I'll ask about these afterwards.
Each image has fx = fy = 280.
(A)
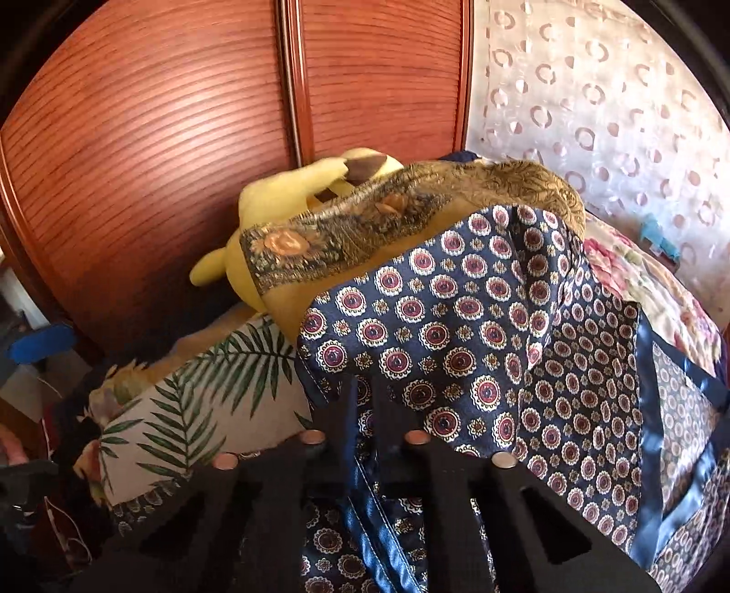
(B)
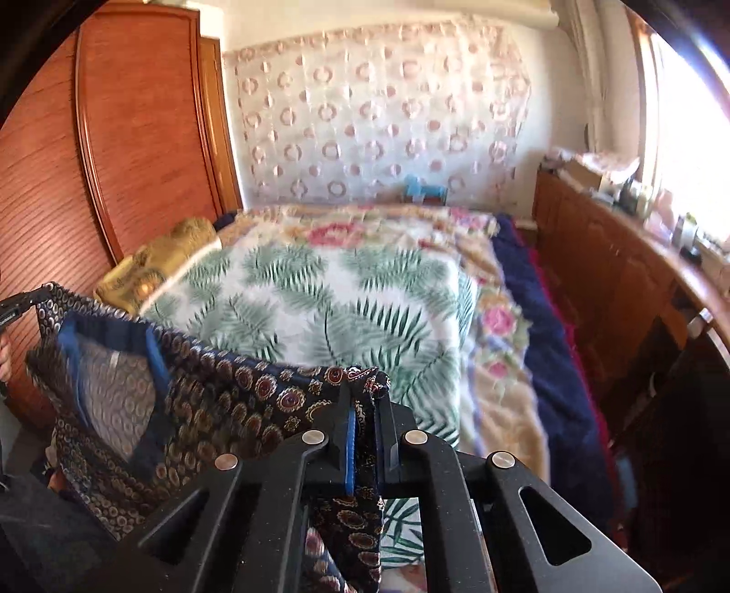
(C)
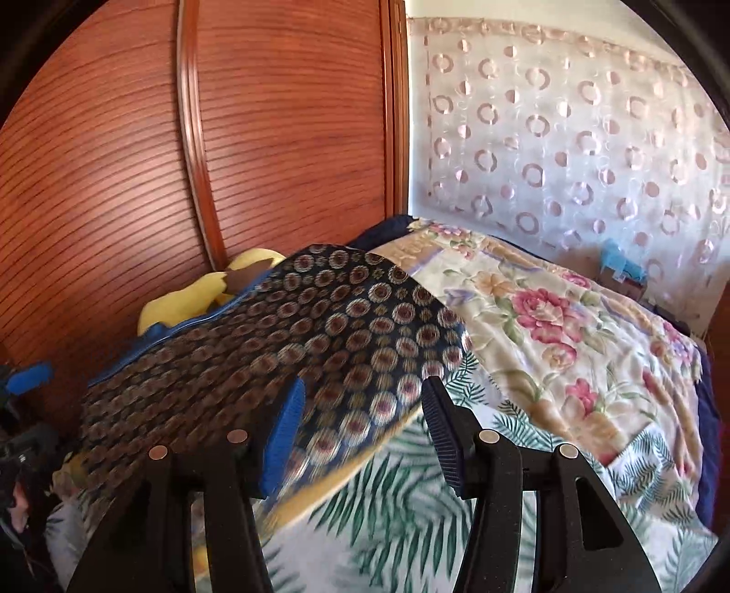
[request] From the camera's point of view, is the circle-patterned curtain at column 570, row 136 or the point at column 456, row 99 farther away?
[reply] The more distant is the point at column 456, row 99.
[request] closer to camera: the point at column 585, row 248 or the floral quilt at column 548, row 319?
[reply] Looks like the floral quilt at column 548, row 319.
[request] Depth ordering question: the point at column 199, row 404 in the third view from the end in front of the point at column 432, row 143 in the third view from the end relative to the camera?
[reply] Yep
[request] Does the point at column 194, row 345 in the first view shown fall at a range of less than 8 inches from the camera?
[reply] Nope
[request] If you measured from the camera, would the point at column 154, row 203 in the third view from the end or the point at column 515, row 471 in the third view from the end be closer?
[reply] The point at column 515, row 471 in the third view from the end is closer.
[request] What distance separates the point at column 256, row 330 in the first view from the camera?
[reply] Its depth is about 9 inches.
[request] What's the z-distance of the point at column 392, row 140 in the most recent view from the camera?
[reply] That's 35 inches.
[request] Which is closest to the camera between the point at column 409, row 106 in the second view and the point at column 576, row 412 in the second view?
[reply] The point at column 576, row 412 in the second view is in front.
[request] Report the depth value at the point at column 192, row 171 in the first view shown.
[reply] About 17 inches.
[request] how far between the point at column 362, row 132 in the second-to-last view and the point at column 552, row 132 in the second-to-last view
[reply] Straight line: 54 inches.
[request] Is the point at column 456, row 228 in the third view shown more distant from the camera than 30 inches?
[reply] Yep
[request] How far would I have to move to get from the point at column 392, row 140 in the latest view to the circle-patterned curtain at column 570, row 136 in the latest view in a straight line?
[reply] I'd say 41 inches.
